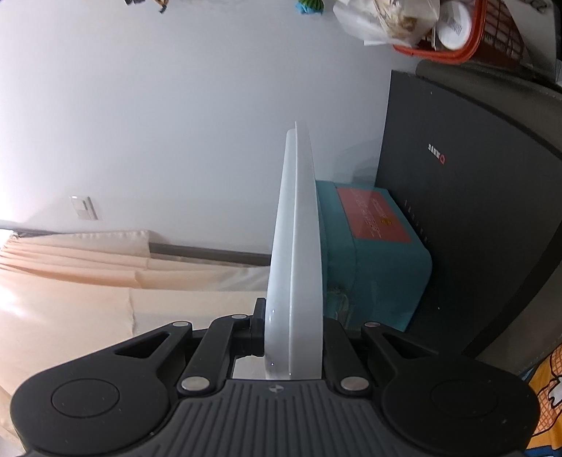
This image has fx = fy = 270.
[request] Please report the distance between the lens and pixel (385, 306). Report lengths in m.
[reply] 0.321 m
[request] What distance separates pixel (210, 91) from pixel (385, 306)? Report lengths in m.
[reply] 0.467 m
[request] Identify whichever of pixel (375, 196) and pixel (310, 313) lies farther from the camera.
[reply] pixel (375, 196)
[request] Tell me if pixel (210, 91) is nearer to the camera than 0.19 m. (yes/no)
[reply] no
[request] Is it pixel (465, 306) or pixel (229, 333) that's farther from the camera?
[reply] pixel (465, 306)
